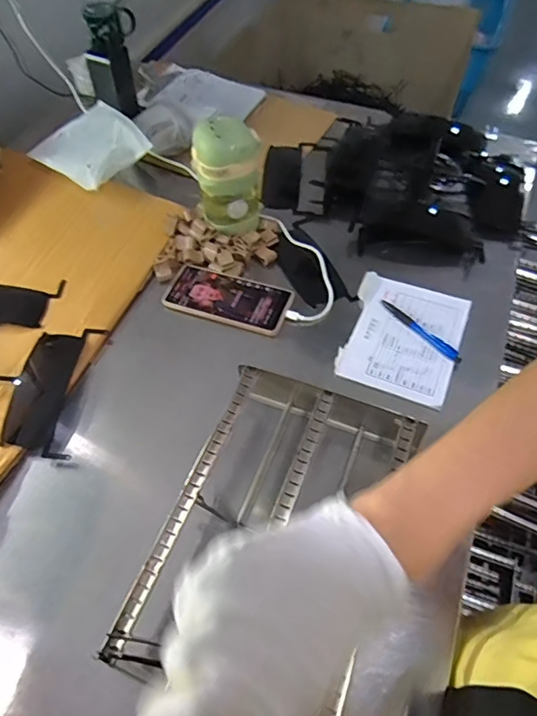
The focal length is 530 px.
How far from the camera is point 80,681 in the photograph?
0.466 metres

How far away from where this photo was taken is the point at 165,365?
0.686m

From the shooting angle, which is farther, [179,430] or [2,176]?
[2,176]

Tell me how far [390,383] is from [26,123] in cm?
103.7

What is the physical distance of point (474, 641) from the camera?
1.514 feet

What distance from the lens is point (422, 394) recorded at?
0.606m

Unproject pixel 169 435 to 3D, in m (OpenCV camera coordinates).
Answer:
(-0.121, 0.094, 0.639)

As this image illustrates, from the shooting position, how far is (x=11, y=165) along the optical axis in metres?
0.833

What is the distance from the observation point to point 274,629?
21.1cm

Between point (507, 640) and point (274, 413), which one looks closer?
point (507, 640)

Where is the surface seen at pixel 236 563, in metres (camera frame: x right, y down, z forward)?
(-0.013, 0.087, 0.222)

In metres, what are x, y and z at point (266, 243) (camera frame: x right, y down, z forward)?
(-0.002, -0.164, 0.754)

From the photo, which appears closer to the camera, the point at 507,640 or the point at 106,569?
the point at 507,640

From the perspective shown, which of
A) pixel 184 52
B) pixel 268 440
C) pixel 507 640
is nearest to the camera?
pixel 507 640

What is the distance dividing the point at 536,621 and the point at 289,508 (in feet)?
0.710

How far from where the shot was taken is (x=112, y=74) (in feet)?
2.786

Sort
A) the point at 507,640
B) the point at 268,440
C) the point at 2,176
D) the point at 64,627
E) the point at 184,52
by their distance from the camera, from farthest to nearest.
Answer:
the point at 184,52 → the point at 2,176 → the point at 268,440 → the point at 64,627 → the point at 507,640

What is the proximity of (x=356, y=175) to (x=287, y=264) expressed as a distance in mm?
234

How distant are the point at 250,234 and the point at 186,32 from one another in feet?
4.923

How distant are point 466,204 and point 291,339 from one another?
363mm

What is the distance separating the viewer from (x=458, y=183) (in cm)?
81.4

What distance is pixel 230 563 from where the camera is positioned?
0.222 meters

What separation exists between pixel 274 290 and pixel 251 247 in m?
0.088
